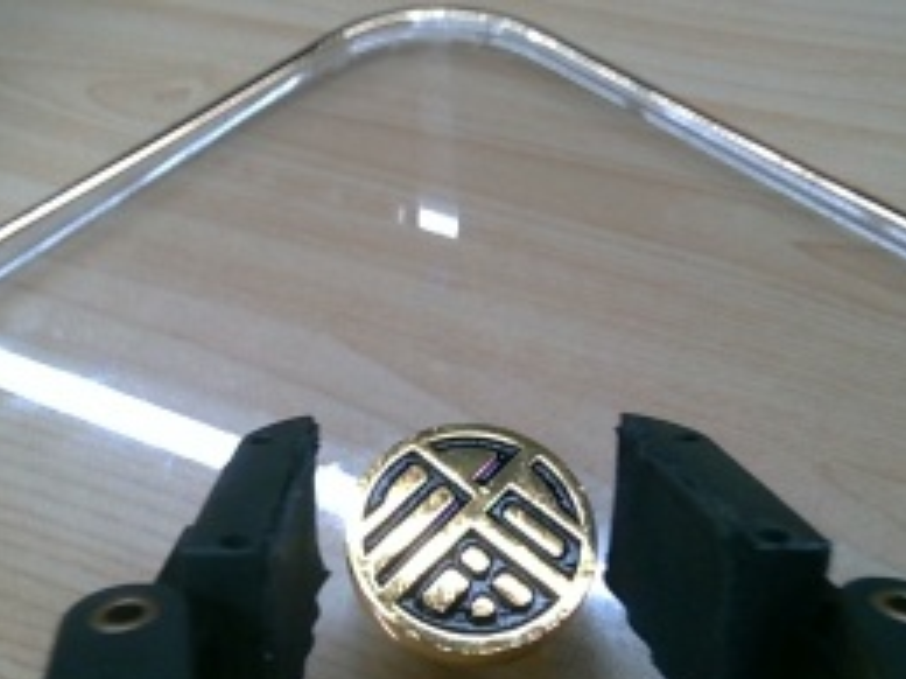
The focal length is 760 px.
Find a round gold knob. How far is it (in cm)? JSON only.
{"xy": [470, 551], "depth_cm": 8.9}
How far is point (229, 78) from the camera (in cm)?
20.3
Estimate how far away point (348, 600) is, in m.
0.116
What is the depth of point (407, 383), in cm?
14.9
